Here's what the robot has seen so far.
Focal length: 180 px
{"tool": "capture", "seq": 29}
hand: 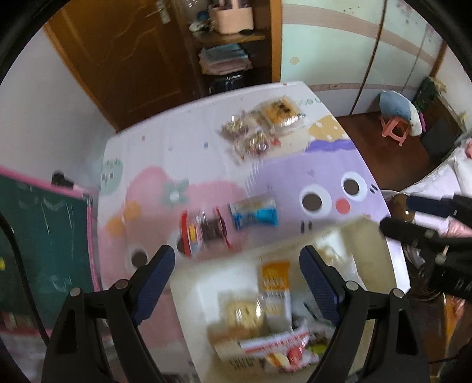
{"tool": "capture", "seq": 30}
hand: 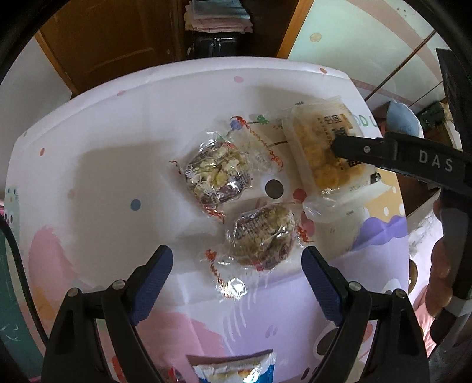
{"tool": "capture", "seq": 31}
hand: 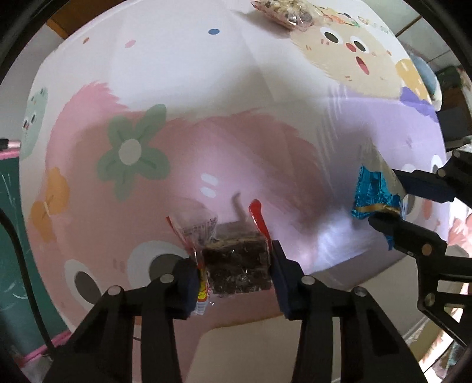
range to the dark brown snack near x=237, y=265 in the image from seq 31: 10 cm.
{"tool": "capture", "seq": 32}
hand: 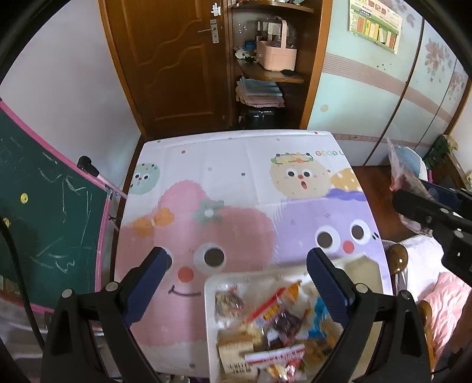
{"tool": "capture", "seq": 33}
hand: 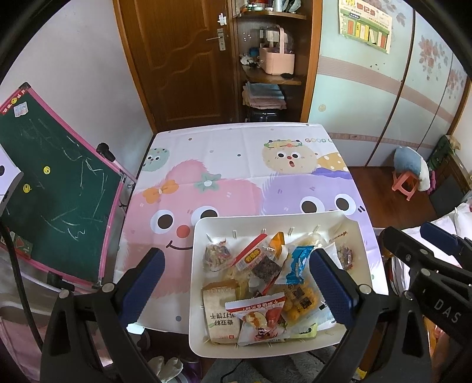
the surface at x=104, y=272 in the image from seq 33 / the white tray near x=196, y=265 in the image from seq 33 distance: 47 cm.
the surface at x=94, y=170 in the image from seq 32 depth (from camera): 53 cm.
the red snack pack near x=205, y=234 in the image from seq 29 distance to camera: 31 cm.
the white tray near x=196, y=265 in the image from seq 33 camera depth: 30 cm.
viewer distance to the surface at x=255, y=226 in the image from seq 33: 35 cm.
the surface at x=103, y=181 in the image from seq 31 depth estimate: 12 cm.
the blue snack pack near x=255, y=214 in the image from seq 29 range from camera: 30 cm.
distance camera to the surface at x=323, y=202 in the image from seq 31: 13 cm.
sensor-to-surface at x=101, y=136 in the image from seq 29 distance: 111 cm.
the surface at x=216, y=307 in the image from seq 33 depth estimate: 28 cm.
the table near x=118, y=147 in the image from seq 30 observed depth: 15 cm.
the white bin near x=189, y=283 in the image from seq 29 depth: 26 cm.
